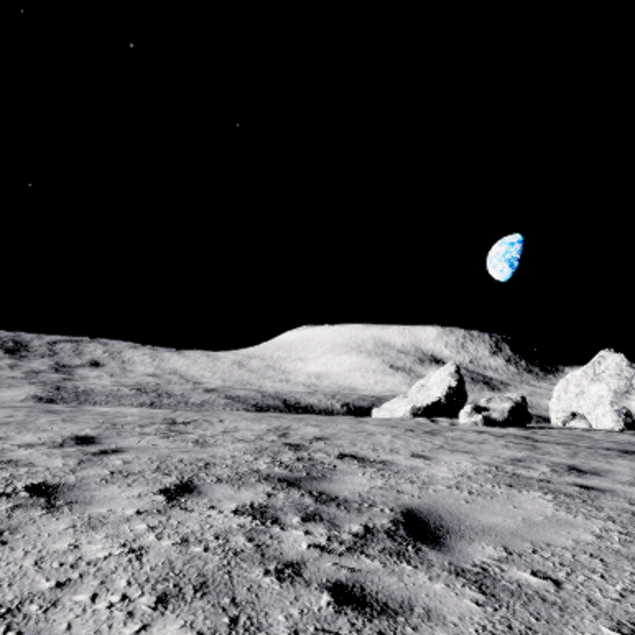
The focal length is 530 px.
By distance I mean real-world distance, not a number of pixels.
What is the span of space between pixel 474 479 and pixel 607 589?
301cm

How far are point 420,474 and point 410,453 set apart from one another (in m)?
1.95

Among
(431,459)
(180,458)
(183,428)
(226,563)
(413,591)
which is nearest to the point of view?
(413,591)

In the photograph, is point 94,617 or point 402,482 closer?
point 94,617

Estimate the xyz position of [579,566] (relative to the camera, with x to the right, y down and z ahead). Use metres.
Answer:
(1.47, 1.43, 2.93)

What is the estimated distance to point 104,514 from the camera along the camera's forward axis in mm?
3294

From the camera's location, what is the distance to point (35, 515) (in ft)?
10.4

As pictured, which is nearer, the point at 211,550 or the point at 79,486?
the point at 211,550

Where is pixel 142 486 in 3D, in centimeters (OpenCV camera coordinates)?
(-148, 145, 423)

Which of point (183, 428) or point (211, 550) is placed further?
point (183, 428)

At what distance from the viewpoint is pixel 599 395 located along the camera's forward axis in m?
33.9

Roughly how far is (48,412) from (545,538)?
13.3 meters

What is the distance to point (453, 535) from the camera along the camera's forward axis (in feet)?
11.0

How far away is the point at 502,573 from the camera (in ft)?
8.94

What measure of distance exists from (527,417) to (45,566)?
19940mm

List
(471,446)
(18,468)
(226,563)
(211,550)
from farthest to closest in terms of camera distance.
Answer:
1. (471,446)
2. (18,468)
3. (211,550)
4. (226,563)

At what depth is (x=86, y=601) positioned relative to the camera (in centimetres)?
205

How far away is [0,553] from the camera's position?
8.27 feet

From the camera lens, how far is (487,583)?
257 cm

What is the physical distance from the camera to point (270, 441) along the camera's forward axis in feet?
27.0

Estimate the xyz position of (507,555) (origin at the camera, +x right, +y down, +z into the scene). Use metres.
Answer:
(1.11, 1.42, 3.03)

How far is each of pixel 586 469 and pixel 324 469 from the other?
137 inches

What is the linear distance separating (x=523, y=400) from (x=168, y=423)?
14.1 metres
